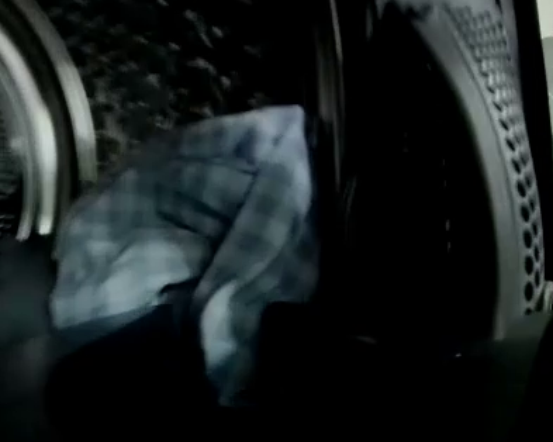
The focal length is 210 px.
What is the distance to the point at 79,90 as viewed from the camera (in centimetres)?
18.1

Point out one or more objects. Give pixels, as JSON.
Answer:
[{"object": "blue plaid cloth", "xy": [187, 238]}]

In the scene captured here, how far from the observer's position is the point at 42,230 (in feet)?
0.596

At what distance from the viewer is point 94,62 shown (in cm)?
16.3

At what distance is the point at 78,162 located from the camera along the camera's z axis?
0.203 m

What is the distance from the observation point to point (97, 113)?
20.7 centimetres

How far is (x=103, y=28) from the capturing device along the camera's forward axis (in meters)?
0.135

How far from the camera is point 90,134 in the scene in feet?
0.704

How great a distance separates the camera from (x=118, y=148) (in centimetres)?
23.2
